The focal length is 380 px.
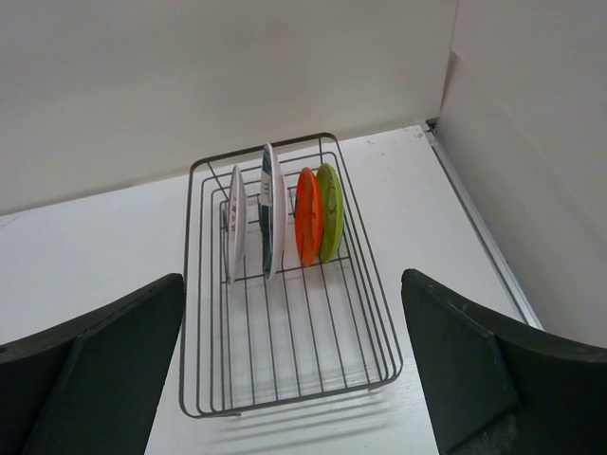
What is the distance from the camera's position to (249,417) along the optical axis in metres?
0.492

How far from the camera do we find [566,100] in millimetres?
410

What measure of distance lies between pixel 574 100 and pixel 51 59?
2.309 feet

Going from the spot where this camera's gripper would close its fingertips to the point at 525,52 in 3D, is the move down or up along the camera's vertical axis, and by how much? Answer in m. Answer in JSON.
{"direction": "up", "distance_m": 0.240}

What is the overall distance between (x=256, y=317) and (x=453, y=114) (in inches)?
20.28

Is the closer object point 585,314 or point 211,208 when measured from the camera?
point 585,314

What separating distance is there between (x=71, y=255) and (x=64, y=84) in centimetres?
30.4

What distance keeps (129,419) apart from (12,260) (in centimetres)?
80.1

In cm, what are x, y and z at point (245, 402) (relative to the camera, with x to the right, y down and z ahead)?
(-8.1, 23.3, 50.4)

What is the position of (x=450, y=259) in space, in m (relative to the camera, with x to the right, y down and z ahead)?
(0.225, 0.045, 0.582)

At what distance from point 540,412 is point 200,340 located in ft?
1.829

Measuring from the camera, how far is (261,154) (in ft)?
2.508

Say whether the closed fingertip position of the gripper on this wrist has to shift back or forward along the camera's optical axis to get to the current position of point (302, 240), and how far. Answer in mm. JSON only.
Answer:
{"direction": "forward", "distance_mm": 406}

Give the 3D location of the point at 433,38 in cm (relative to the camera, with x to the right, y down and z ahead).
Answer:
(21.7, -32.4, 62.8)

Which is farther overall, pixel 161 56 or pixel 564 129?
pixel 161 56

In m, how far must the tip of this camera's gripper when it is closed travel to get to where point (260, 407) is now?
0.364

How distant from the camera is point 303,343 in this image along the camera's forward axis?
1.759 feet

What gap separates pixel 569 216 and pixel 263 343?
433 mm

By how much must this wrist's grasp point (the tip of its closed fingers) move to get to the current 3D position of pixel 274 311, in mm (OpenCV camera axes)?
(-42, 104, 422)

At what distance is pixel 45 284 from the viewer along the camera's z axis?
0.668 meters

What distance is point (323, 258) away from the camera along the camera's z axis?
54.0 centimetres

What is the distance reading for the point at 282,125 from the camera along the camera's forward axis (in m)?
0.726

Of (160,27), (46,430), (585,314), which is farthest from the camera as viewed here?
(160,27)

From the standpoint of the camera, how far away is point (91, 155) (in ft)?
2.342

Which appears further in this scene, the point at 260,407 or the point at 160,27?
the point at 160,27

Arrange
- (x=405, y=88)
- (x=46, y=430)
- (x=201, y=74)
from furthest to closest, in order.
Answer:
(x=405, y=88) → (x=201, y=74) → (x=46, y=430)

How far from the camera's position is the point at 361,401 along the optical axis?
482 millimetres
